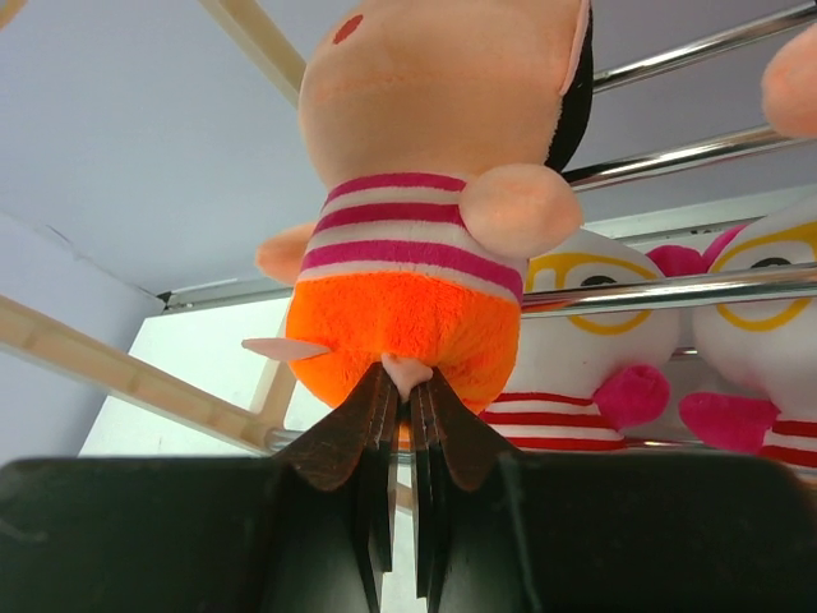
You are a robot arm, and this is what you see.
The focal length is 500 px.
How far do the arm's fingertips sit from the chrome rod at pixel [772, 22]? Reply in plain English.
roughly 19.3 cm
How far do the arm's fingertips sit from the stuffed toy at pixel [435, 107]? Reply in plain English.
roughly 7.9 cm
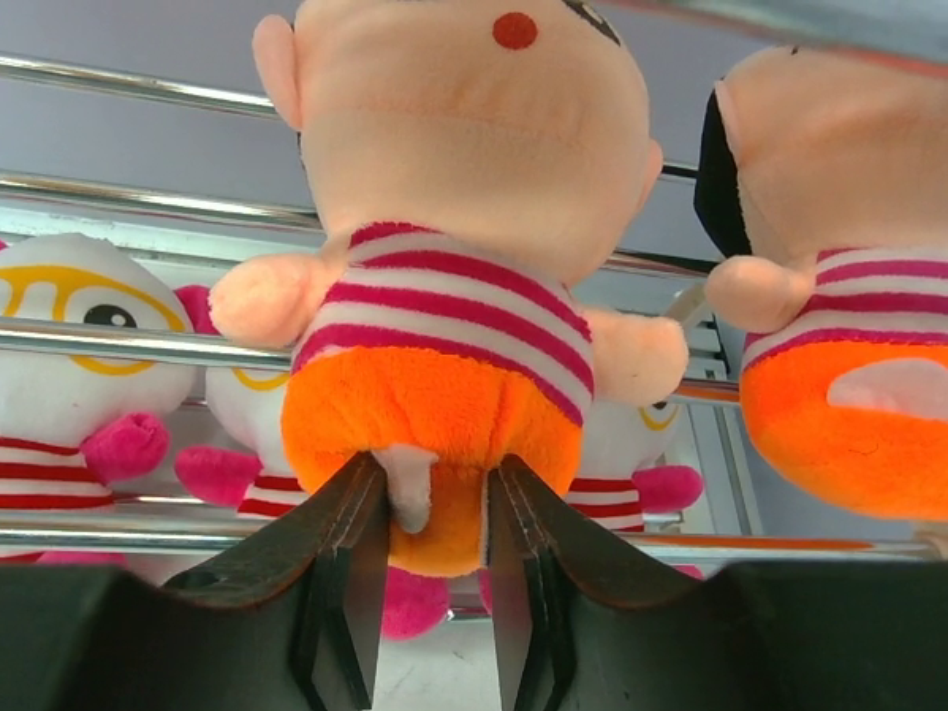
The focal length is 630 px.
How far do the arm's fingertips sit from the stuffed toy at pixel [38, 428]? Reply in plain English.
roughly 20.1 cm
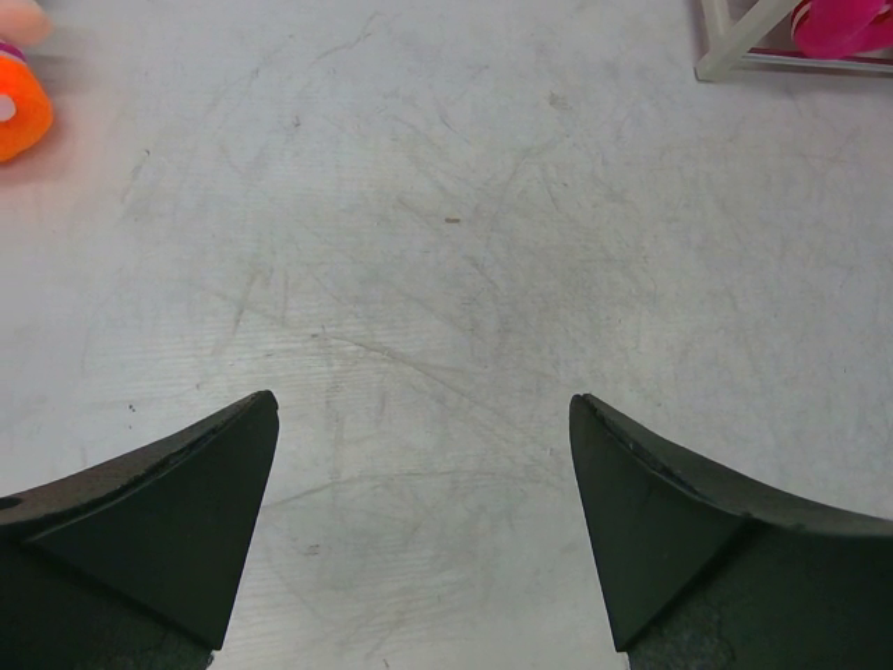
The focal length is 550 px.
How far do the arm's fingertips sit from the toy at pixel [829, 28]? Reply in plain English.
roughly 44.0 cm
